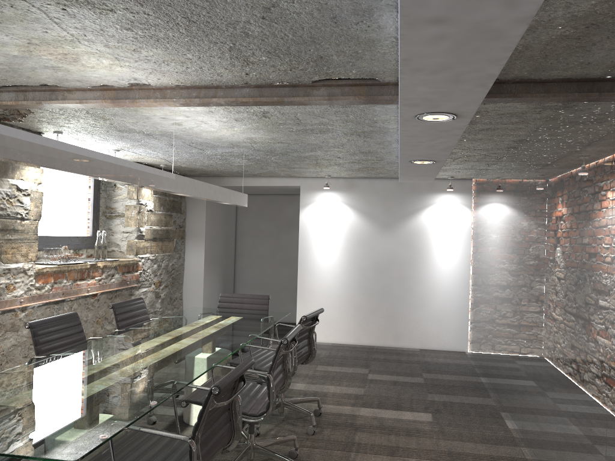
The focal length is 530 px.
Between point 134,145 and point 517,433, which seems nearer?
point 517,433

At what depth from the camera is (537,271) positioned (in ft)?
11.2

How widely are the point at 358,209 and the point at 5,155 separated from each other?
5.31m

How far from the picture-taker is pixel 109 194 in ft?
19.6

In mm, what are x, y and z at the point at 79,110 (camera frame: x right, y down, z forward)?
(-1468, -772, 3431)

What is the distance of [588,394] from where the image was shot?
2.46 metres

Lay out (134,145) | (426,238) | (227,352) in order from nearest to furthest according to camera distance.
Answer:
(227,352) → (134,145) → (426,238)

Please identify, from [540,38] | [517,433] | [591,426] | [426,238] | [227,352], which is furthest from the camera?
[426,238]

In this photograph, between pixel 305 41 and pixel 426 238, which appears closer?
pixel 305 41

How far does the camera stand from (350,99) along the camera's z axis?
260 centimetres

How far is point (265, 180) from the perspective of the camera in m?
7.07

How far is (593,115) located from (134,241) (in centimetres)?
478

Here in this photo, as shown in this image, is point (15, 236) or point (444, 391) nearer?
point (15, 236)

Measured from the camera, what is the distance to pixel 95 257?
17.3 ft

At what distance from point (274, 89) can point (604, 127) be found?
155 cm

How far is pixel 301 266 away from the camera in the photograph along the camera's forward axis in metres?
6.98

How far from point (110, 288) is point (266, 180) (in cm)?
257

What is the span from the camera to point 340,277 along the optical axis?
689 centimetres

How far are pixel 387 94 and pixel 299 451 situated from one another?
2.28 metres

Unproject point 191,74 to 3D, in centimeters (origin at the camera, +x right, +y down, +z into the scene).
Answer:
(-56, -75, 256)

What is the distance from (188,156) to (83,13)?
11.7 feet

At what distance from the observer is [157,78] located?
8.67ft

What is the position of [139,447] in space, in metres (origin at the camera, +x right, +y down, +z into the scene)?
(-0.72, 0.93, 2.28)
